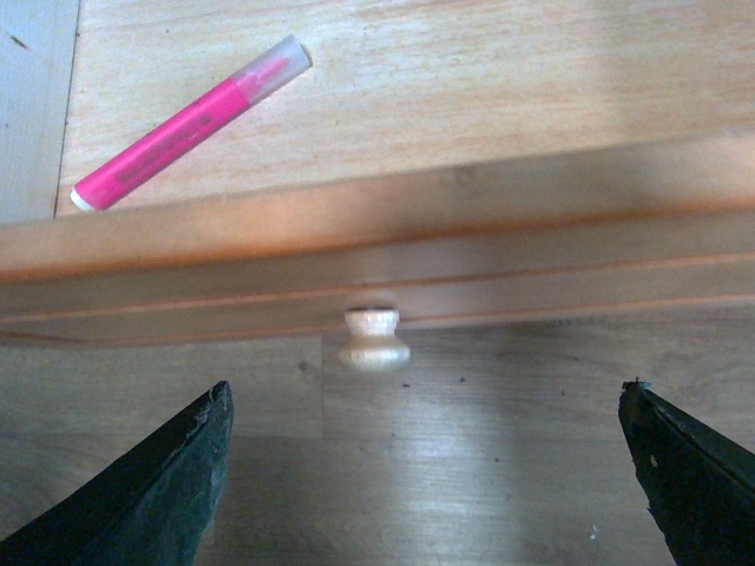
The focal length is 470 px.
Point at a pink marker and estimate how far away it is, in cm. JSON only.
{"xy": [177, 124], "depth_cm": 21.9}
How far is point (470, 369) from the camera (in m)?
0.471
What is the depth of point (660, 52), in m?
0.193
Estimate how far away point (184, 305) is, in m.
0.139
